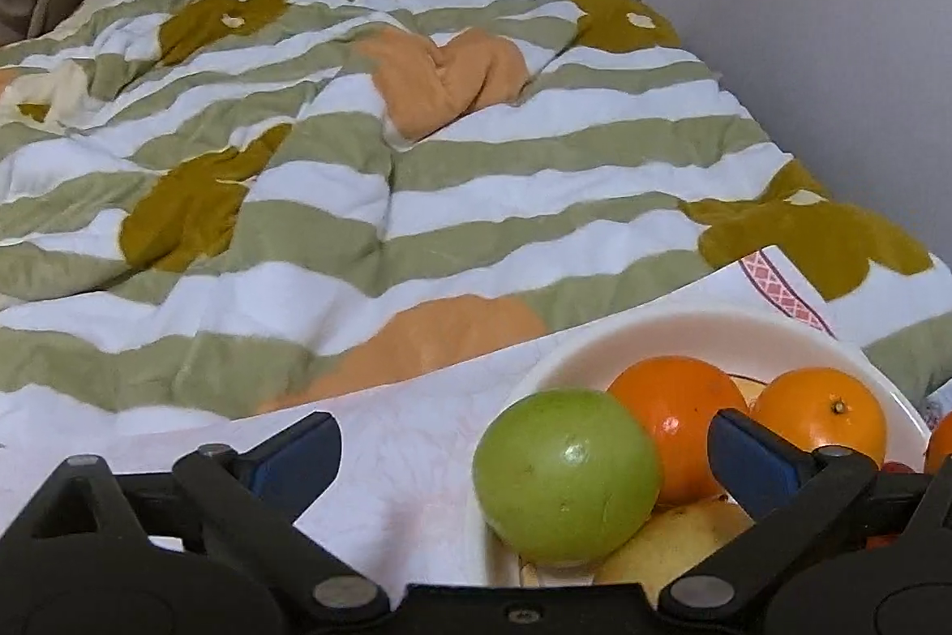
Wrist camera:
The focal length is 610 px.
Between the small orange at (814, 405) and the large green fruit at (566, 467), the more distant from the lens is the small orange.
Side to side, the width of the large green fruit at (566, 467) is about 5 centimetres.
